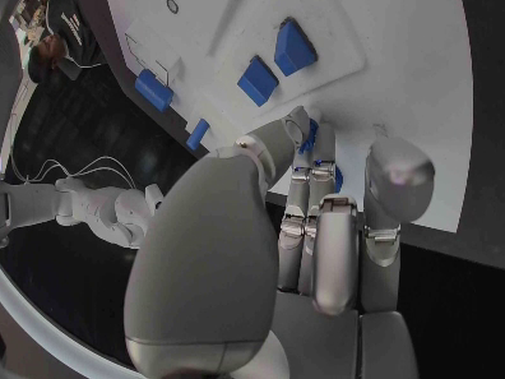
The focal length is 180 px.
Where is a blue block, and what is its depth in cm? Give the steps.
Pixel: (293, 49)
Edge pixels: (279, 32), (303, 68)
Size in pixels = √((303 − 279)² + (68 − 32)²) = 43 px
True size ≈ 1.9 cm
Distance from the camera = focal length × true size / size in pixels = 180 × 1.9 / 43 = 8.0 cm
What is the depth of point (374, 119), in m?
0.100
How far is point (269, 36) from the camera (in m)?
0.087
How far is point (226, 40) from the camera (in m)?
0.117
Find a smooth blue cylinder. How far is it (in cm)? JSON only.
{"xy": [147, 82], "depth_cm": 21.1}
